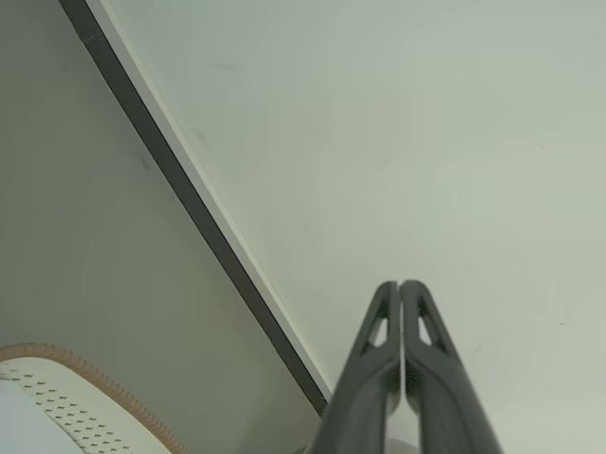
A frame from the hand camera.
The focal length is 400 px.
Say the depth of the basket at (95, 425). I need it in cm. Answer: 42.6 cm.
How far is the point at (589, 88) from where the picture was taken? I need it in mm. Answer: I'd estimate 495 mm.
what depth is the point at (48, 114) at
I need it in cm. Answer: Depth: 61.2 cm.
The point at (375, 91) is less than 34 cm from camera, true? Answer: Nope
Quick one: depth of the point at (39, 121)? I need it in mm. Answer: Estimated at 598 mm.
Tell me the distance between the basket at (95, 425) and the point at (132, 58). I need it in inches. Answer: I'd say 20.2 in.
